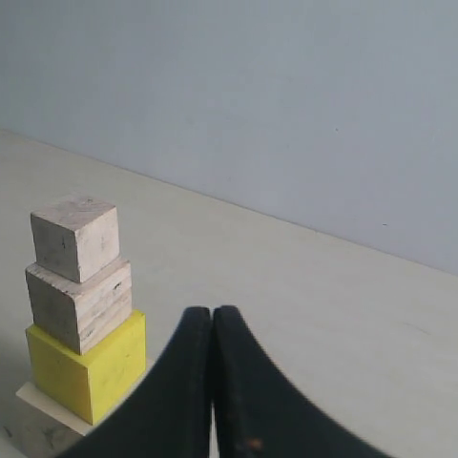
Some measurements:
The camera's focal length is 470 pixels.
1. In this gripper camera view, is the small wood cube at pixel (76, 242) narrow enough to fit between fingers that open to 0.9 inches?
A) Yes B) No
B
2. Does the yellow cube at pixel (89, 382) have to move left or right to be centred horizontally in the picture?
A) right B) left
A
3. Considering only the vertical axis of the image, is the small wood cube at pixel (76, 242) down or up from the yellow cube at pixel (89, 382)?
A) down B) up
B
